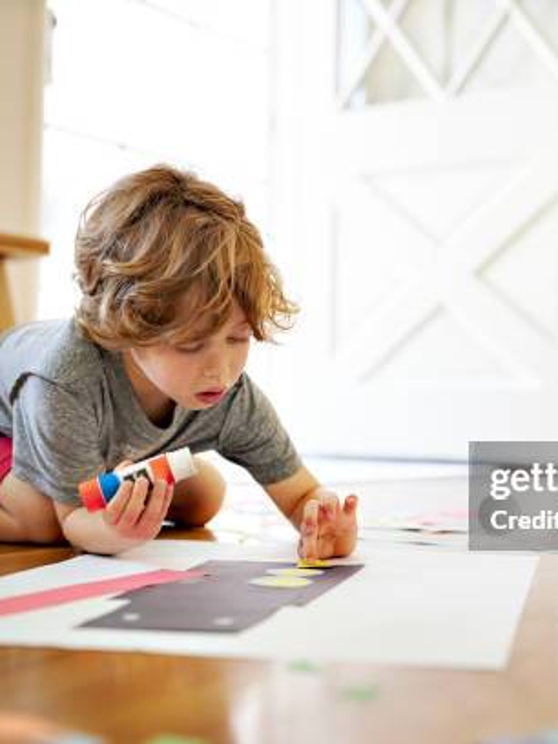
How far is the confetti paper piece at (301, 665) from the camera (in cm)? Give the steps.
Edge pixels: (286, 665), (320, 667)
Physical size ≈ 2.0 cm
Size in pixels = √((320 − 286)² + (667 − 665)²) = 34 px
Focal length ≈ 990 px
Depth = focal length × physical size / size in pixels = 990 × 2.0 / 34 = 58.2 cm
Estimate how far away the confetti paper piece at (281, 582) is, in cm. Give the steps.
Edge pixels: (250, 582), (313, 582)
Physical size ≈ 5.2 cm
Size in pixels = 313 − 250 = 63 px
Depth = focal length × physical size / size in pixels = 990 × 5.2 / 63 = 81.7 cm
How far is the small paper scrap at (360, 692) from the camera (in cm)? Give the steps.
Edge pixels: (341, 692), (378, 692)
Physical size ≈ 2.0 cm
Size in pixels = 378 − 341 = 37 px
Depth = focal length × physical size / size in pixels = 990 × 2.0 / 37 = 53.5 cm
